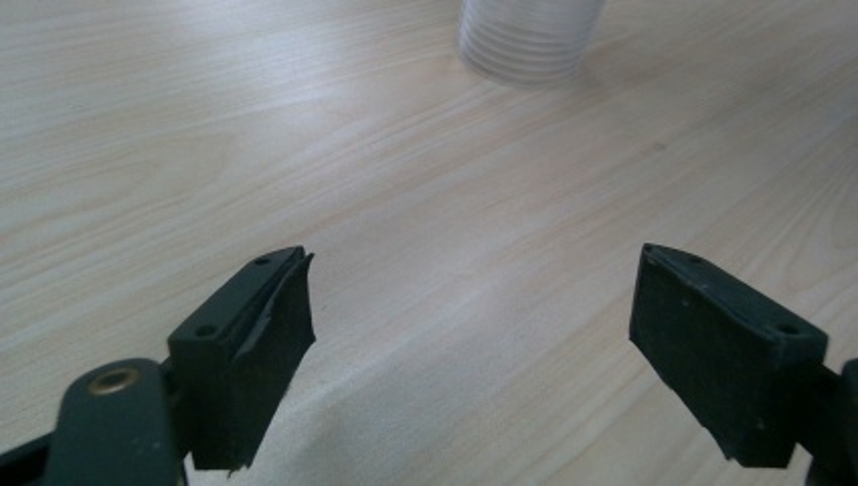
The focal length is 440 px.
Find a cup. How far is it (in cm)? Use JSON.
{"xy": [523, 35], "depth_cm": 21.0}
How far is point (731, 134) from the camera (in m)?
0.226
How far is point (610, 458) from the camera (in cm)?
12.7
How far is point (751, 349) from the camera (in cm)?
6.7
